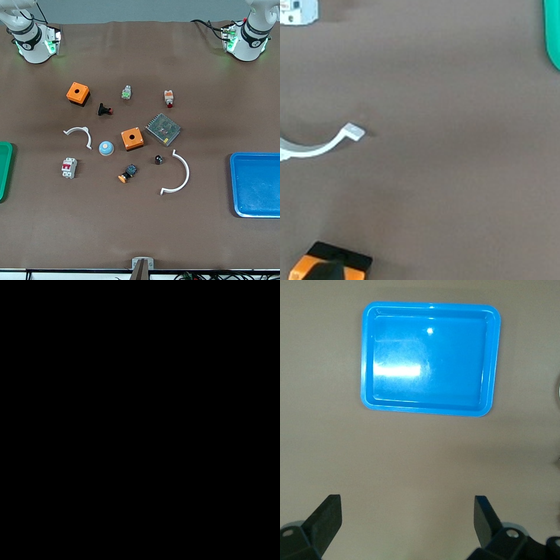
how far away is the spot at pixel (517, 211) from the camera in this shot 65.2 centimetres
The spot at pixel (287, 243) is how far from the spot at pixel (305, 250)? 2.2 centimetres
Give me the direct distance from the spot at pixel (485, 25) to the spot at pixel (517, 211). 21.6 centimetres
Does the spot at pixel (331, 269) lie farther from the camera than the spot at pixel (305, 250)? Yes or no? No
The spot at pixel (354, 113) is how far from the spot at pixel (331, 269)? 51.2 centimetres
